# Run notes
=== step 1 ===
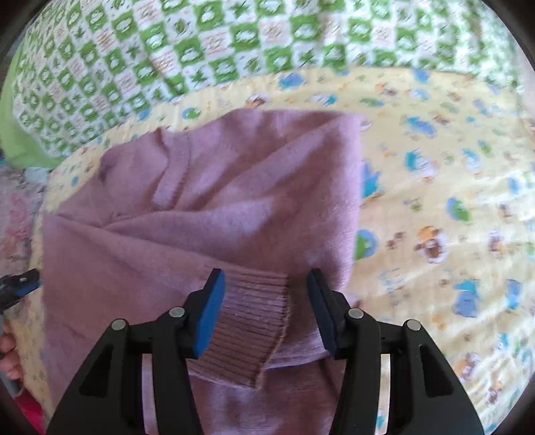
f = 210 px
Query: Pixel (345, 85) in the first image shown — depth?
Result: 0.202 m.
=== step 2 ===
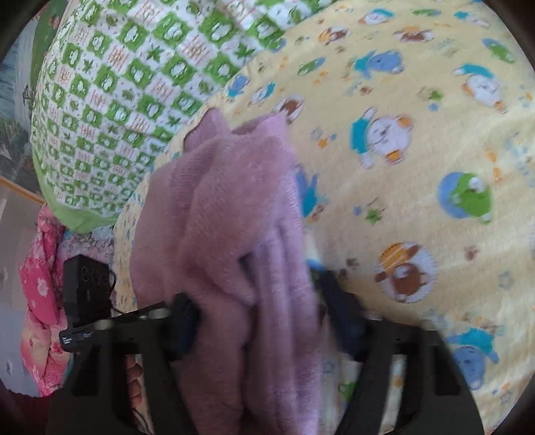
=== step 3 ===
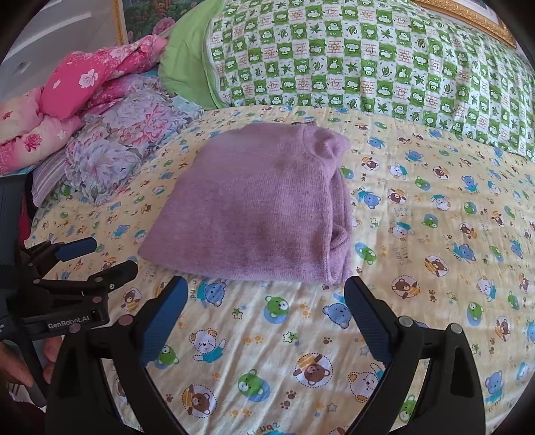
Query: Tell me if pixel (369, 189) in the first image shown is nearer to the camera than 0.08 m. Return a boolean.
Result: False
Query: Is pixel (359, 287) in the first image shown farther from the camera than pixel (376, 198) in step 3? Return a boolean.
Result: False
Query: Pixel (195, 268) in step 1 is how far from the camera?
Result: 0.127 m.
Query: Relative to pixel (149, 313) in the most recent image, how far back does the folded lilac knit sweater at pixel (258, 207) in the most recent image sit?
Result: 0.114 m.
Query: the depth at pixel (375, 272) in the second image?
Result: 0.088 m.
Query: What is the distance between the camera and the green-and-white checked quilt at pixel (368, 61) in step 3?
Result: 0.307 m.
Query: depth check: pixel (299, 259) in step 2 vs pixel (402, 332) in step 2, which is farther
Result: Pixel (299, 259) in step 2.
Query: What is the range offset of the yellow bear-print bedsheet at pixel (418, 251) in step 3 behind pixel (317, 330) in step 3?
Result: 0.030 m.
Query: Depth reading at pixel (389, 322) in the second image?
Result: 0.067 m.
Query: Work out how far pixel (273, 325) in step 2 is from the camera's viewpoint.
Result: 0.089 m.
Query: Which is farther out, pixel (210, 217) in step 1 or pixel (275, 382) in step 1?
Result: Pixel (210, 217) in step 1.
